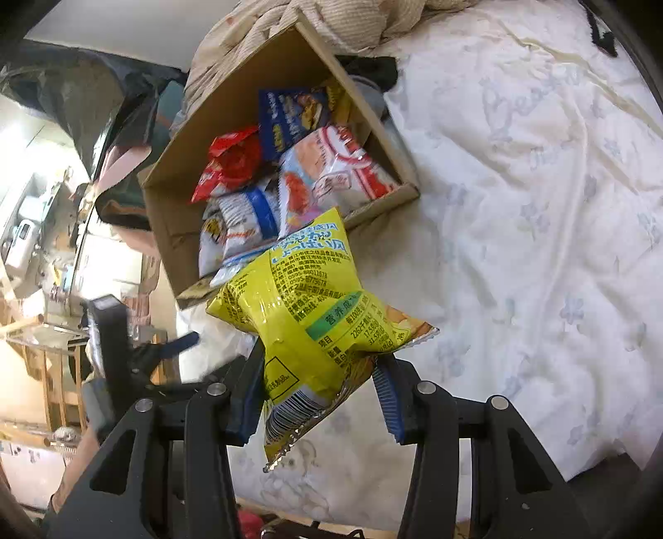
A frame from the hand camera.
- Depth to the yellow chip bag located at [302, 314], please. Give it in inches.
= 3.4
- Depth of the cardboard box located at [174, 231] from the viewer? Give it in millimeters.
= 301
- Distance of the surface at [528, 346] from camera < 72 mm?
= No.
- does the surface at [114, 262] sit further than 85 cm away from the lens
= Yes.
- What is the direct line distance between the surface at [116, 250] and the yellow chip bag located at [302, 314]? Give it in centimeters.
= 297.2
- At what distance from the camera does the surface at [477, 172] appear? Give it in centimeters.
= 18.1
